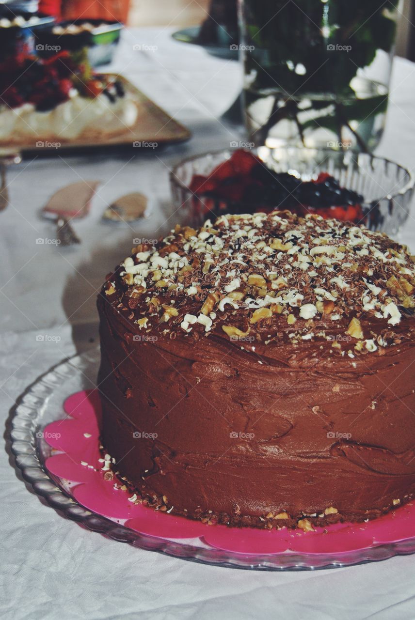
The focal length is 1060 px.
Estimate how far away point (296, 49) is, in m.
0.967
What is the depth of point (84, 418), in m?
0.765
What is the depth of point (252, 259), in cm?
70.8
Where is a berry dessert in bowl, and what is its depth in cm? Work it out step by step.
Location: (295, 185)
Endpoints: (170, 179), (412, 191)
Span in the image = √((412 - 170)² + (191 - 179)²) = 242 px
True span ≈ 21.0 cm
Depth = focal length · true span / span in the image = 1060 · 21.0 / 242 = 92.0 cm
